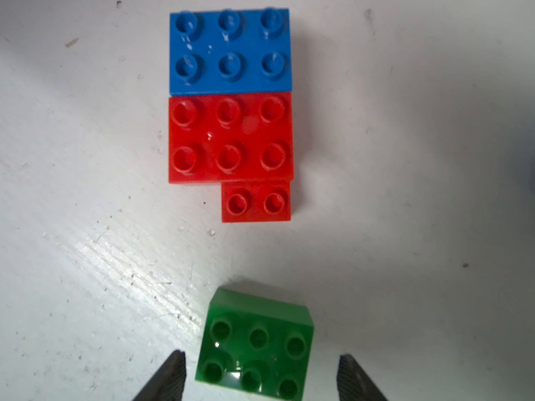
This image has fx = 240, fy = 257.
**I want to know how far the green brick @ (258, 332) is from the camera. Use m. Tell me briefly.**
The depth is 0.100 m.

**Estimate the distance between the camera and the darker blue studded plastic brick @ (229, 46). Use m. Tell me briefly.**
Looks like 0.094 m.

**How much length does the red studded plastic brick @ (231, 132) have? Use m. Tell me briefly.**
Around 0.049 m, longest side.

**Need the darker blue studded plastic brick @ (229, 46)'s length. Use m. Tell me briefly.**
Best guess, 0.047 m.

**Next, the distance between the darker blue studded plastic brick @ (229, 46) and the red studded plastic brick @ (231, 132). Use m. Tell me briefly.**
Close to 0.031 m.

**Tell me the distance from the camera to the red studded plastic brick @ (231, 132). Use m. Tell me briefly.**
It's about 0.095 m away.

